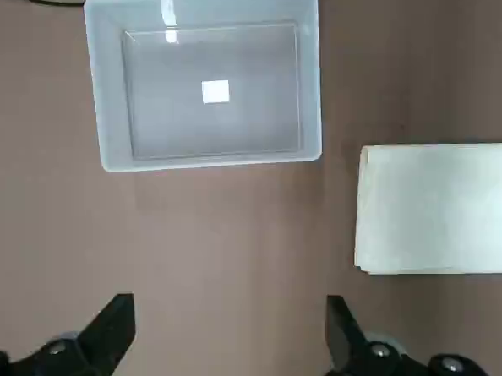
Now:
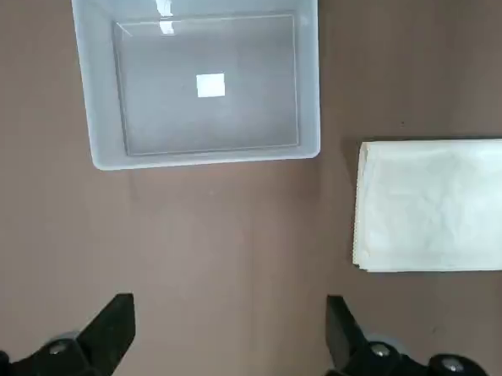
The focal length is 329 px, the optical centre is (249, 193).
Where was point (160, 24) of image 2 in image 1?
[167, 33]
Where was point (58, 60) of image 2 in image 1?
[70, 68]
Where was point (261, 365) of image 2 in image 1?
[264, 367]
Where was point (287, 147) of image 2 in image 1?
[290, 151]
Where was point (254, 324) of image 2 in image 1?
[257, 326]
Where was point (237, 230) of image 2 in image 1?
[241, 232]
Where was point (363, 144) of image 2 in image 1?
[364, 148]
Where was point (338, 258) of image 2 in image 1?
[340, 260]
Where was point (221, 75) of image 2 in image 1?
[226, 82]
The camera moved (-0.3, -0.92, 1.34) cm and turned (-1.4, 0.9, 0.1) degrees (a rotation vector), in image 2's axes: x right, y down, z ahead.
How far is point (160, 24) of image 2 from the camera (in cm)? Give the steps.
Same point in image 1: (167, 33)
Lens distortion: small
With the camera's turn undone = (167, 33) rotated by (1.4, -0.9, -0.1) degrees = (160, 22)
Disparity in y = 22 - 24 = -2 px, too small to triangulate
Depth ≈ 52.8 cm
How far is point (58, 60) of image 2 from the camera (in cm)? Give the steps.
Same point in image 1: (70, 68)
Lens distortion: small
With the camera's turn undone = (70, 68) rotated by (1.4, -0.9, -0.1) degrees = (61, 58)
Disparity in x = 61 - 58 = 3 px, too small to triangulate
Depth ≈ 53.3 cm
